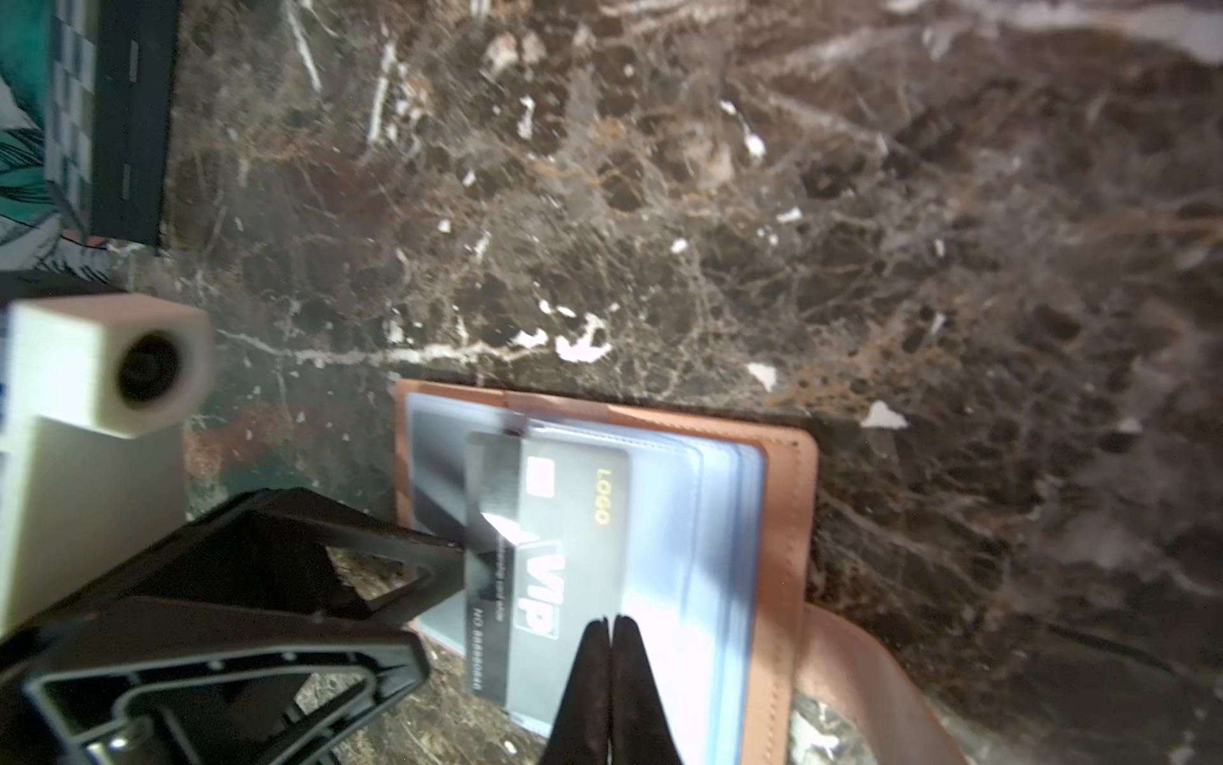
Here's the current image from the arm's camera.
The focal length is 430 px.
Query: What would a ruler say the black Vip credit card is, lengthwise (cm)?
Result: 8.6 cm
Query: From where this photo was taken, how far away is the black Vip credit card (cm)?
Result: 13.4 cm
